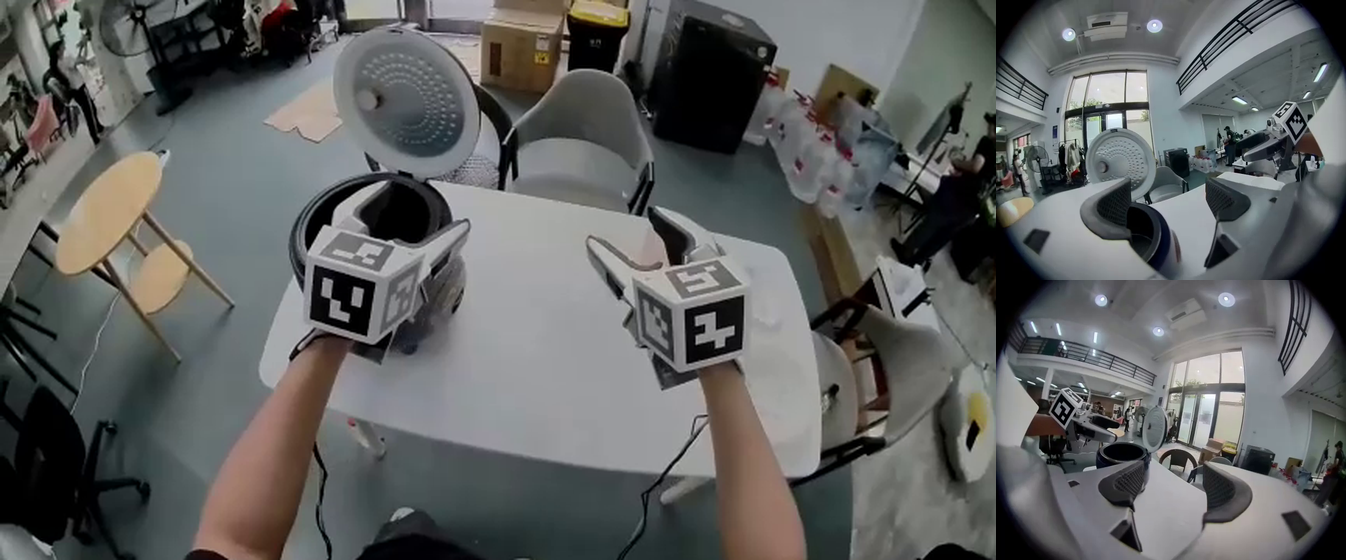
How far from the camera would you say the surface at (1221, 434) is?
About 3.14 metres
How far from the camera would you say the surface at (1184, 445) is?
About 4.26 metres
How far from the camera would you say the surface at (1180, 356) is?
About 4.35 metres
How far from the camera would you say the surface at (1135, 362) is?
About 4.44 metres
